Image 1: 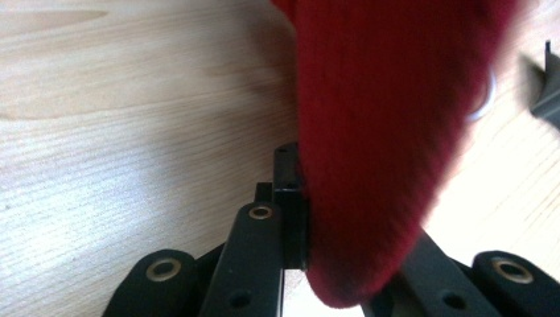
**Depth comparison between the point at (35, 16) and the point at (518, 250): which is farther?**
point at (518, 250)

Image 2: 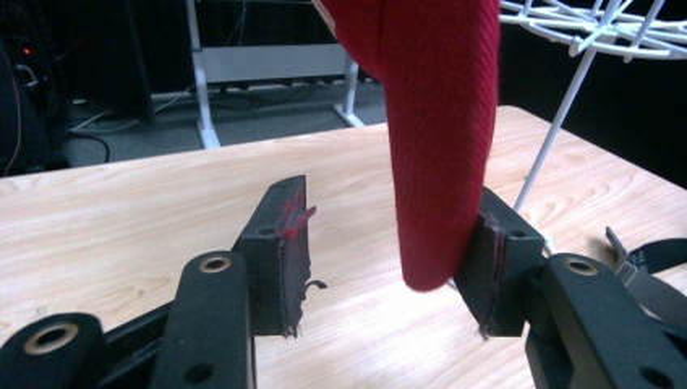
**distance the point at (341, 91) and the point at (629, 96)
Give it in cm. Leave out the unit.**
149.2

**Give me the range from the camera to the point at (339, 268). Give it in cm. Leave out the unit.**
30.6

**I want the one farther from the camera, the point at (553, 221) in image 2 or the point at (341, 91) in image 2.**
point at (341, 91) in image 2

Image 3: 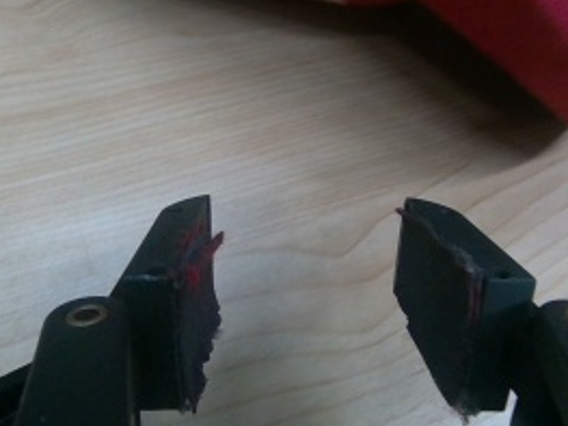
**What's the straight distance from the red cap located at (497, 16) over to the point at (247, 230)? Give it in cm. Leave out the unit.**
9.4

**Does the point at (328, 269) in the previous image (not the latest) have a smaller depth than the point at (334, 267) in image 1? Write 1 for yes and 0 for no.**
0

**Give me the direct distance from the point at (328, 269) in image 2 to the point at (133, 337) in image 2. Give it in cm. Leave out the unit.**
24.6

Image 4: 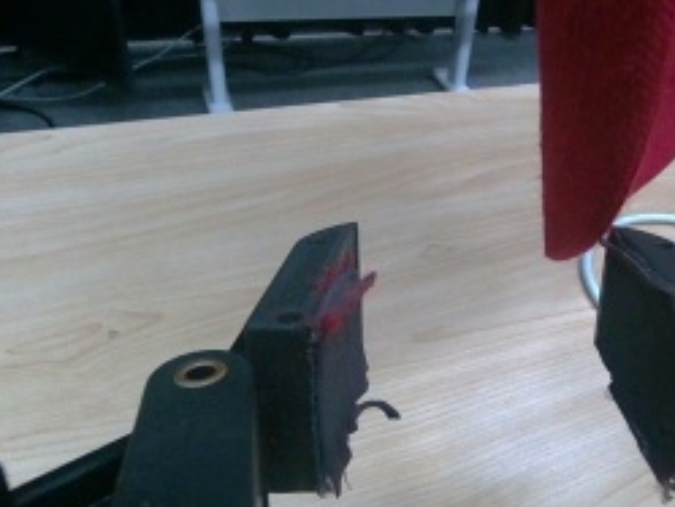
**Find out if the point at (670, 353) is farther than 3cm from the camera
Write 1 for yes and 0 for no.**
1

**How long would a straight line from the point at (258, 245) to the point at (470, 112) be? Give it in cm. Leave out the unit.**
23.3

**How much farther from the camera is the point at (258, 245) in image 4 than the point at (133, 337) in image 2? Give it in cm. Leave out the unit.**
27.0

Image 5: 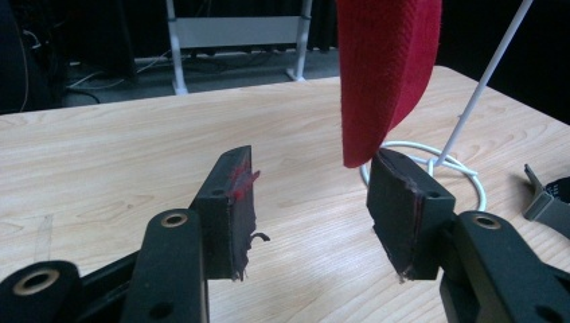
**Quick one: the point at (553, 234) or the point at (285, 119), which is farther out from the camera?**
point at (285, 119)

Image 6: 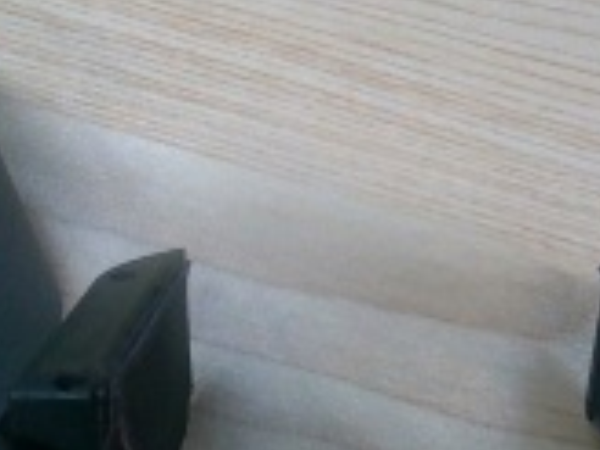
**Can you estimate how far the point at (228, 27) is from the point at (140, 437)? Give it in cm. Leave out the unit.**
9.3

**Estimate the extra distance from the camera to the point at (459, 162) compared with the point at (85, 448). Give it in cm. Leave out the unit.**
6.6

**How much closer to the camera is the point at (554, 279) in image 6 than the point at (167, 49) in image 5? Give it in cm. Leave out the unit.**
177.0

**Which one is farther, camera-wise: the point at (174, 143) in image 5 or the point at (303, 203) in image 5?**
point at (174, 143) in image 5

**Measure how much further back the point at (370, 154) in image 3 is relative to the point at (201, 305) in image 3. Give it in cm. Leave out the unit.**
8.1

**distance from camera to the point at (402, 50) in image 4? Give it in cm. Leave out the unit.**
210.3

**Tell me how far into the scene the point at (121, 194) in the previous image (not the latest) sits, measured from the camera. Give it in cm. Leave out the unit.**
27.3

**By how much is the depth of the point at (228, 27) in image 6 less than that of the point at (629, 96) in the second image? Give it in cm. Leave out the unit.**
95.7

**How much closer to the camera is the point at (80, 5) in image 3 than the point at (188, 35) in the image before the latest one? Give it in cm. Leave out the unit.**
130.9

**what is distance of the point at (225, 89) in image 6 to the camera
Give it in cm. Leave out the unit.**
14.0

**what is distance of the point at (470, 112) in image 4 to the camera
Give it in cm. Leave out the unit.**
47.0

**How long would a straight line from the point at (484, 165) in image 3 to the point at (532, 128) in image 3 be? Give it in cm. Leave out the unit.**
2.7

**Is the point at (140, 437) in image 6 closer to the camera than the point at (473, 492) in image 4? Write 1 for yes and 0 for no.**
1

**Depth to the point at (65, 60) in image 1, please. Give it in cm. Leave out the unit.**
13.6

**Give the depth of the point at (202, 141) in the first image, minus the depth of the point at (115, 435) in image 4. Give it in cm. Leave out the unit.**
-10.2

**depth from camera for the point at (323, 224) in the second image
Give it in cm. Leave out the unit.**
35.0

